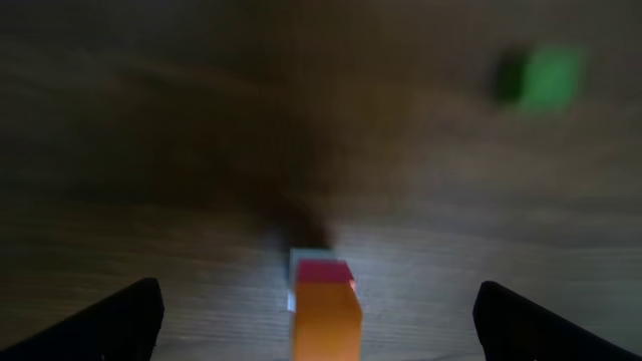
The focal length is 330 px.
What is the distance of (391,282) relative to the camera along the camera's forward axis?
198 mm

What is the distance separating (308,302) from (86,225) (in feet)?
0.47

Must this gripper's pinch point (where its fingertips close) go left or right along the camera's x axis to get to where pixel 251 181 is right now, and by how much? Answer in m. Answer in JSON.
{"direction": "left", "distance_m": 0.036}

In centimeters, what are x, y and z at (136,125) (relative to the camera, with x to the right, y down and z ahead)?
(-10.0, -3.1, 18.3)

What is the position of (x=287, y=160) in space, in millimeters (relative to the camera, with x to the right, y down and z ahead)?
(-15, -12, 189)

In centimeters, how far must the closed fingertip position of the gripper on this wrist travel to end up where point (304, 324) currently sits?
2.3

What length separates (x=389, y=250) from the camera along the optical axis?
0.645ft

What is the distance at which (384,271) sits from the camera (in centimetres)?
19.7

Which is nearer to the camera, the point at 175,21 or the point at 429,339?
the point at 175,21

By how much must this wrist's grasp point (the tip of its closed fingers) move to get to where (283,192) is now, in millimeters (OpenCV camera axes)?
(-18, -29, 93)

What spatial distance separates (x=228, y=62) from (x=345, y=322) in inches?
5.84

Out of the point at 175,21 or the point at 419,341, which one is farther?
the point at 419,341

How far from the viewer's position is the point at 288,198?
190 millimetres

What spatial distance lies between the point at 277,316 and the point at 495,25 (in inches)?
8.56

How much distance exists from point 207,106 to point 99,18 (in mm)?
75

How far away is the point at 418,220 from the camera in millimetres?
196

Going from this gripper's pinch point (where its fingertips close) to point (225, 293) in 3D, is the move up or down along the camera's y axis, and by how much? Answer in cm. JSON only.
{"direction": "down", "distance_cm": 3.1}

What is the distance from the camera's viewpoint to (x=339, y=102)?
18.8 centimetres

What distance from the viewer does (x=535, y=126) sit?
0.20m

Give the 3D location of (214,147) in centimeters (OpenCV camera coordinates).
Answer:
(-5.7, -1.9, 18.6)

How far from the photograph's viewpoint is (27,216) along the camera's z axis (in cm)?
18.3

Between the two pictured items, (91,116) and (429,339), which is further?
(429,339)

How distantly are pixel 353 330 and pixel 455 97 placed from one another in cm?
14.7

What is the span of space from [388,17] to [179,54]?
0.399 ft

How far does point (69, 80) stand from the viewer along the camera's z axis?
17.9cm
